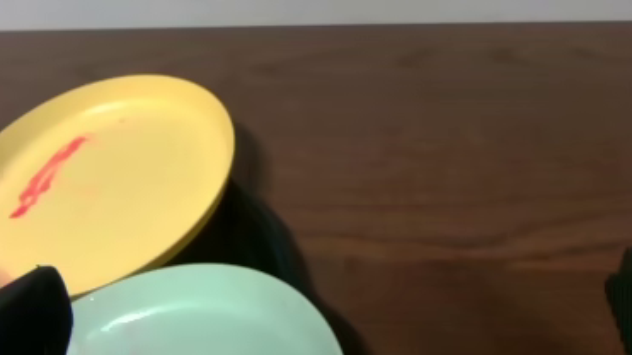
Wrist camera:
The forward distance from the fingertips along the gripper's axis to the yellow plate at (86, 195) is 22 cm.
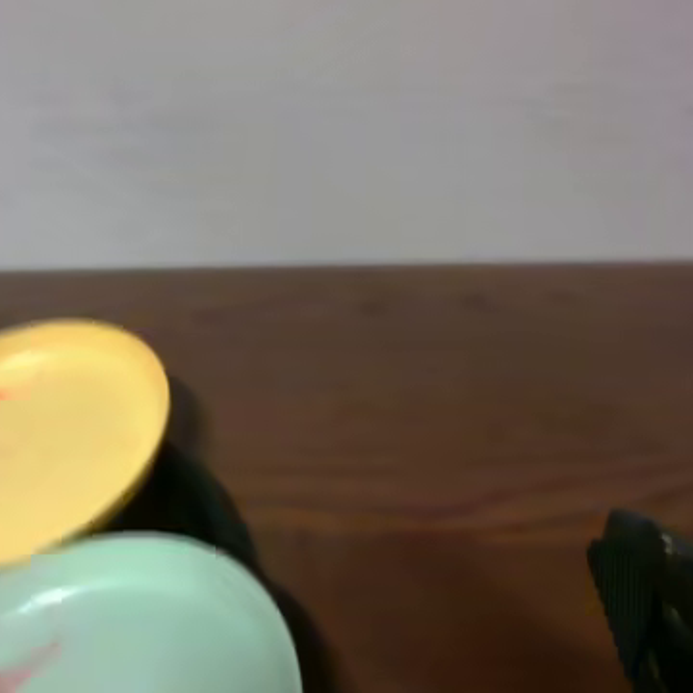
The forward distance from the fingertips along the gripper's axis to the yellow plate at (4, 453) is 22 cm.
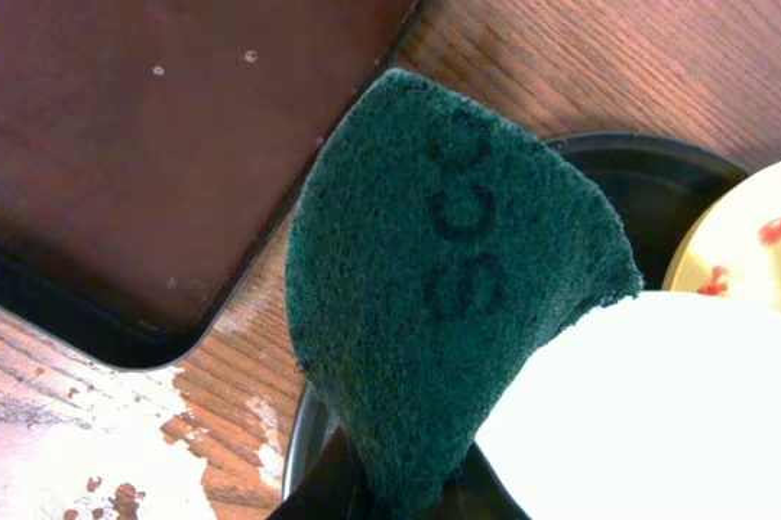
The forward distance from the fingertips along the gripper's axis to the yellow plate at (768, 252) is 16 cm.
